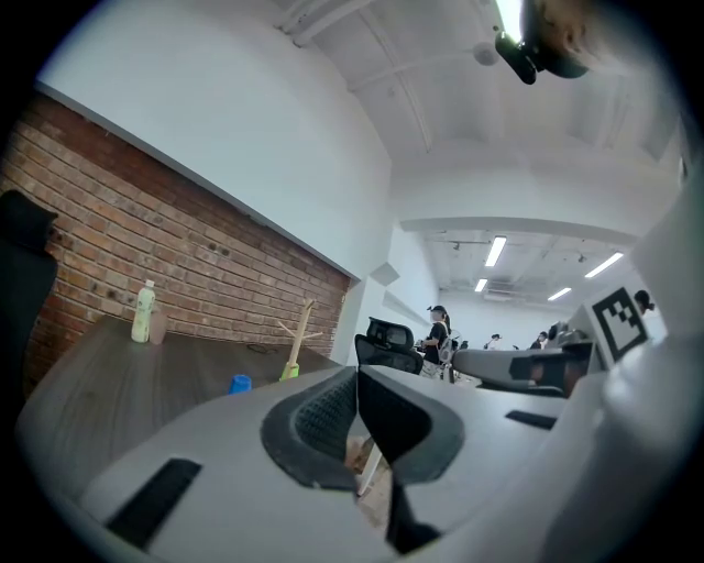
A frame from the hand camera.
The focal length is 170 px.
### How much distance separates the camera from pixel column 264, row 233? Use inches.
34.9 inches

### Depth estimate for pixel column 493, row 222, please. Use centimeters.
120.3 centimeters

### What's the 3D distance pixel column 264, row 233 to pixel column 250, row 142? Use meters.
0.502 meters

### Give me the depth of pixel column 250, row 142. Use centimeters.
59.5 centimeters

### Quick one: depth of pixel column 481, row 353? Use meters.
0.110 meters

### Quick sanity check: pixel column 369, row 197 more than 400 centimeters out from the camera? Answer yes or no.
no

